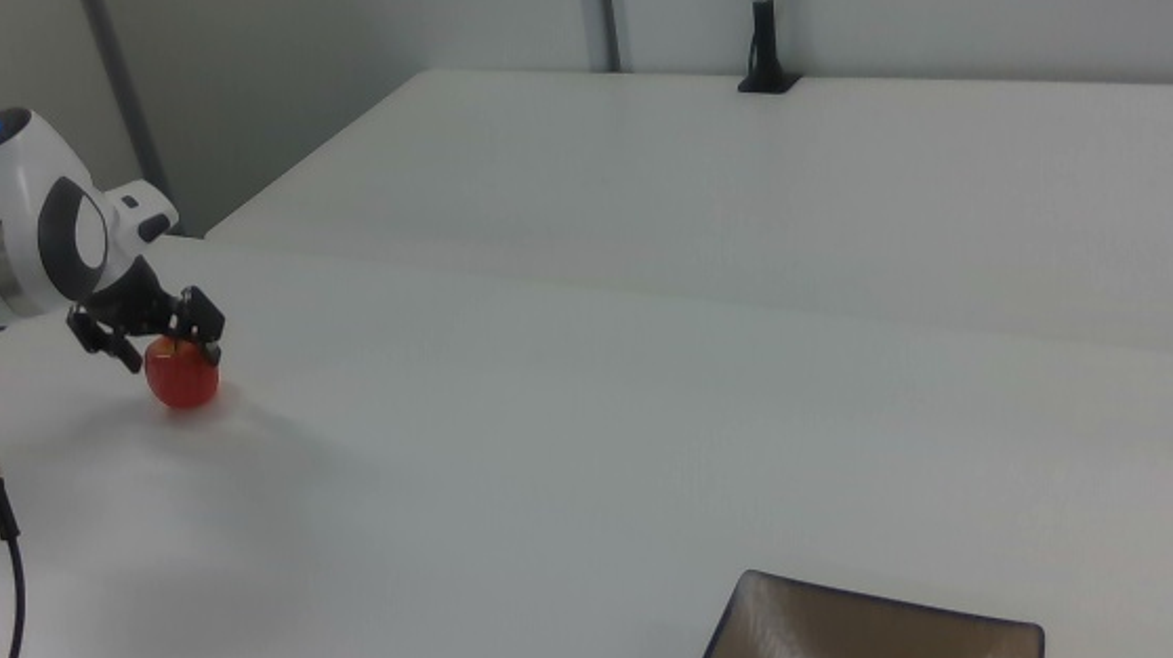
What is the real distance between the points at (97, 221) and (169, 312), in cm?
17.5
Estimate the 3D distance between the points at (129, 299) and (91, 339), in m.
0.114
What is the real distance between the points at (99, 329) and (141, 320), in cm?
8.5
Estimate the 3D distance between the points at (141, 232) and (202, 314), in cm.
11.3
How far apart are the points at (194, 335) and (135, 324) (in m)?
0.059
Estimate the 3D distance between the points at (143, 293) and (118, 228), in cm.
8.0
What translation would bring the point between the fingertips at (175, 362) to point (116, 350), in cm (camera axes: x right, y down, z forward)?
-5.4, -1.4, -3.1
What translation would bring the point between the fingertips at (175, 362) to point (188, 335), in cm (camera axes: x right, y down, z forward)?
2.9, -2.9, -6.2
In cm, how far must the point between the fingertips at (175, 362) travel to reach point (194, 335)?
7.4
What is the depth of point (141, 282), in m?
1.243
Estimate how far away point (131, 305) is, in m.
1.242
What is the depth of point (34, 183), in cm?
108.0
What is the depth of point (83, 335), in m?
1.317
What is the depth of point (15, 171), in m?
1.076
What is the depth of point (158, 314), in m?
1.279
